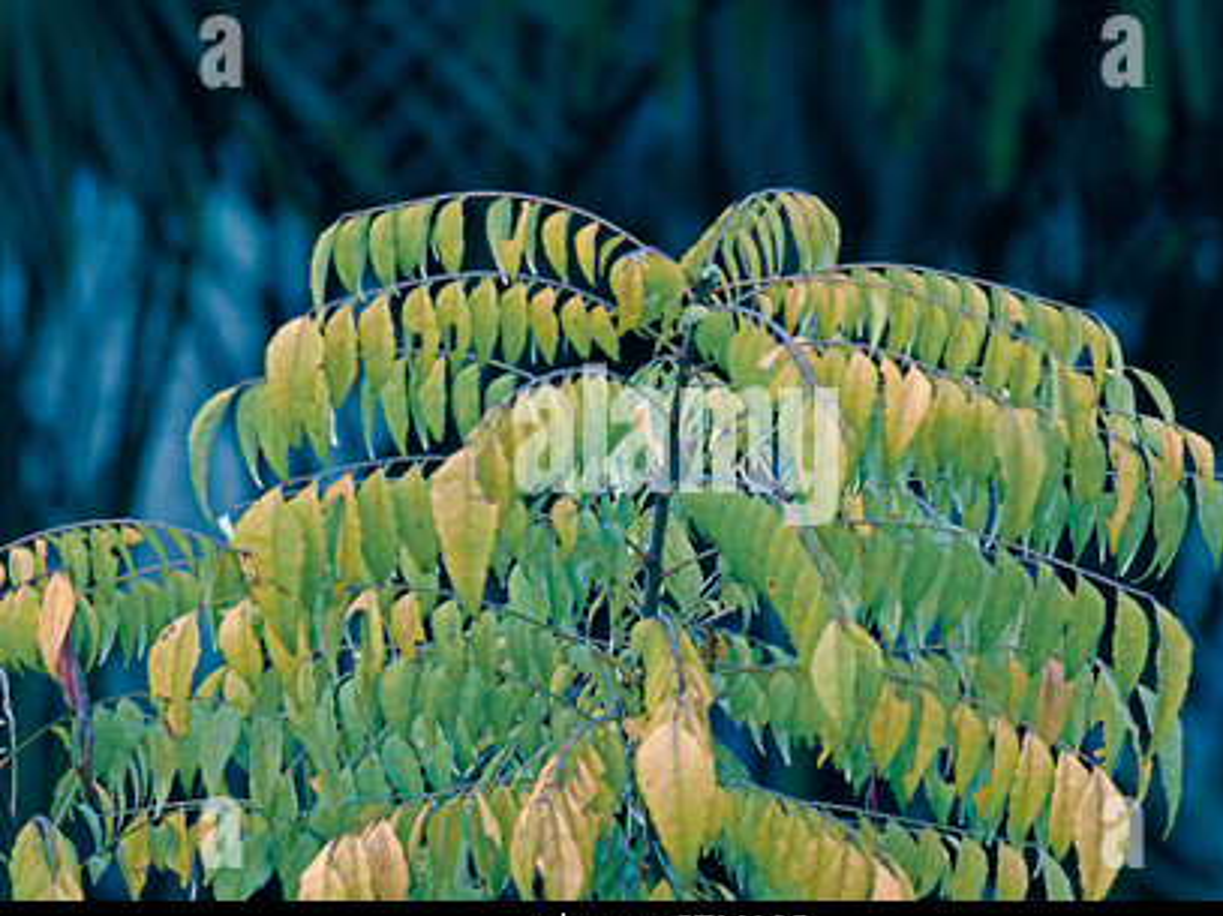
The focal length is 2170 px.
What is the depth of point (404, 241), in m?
0.89
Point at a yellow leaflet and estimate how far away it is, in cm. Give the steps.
Location: (680, 785)
Opposite edges: (671, 704), (689, 875)
Apparent span = √((689 - 671)² + (875 - 704)²) = 172 px
True span ≈ 5.7 cm
Distance from the camera = focal length × true span / apparent span = 2170 × 5.7 / 172 = 71.9 cm
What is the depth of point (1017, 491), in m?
0.78
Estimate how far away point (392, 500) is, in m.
0.79
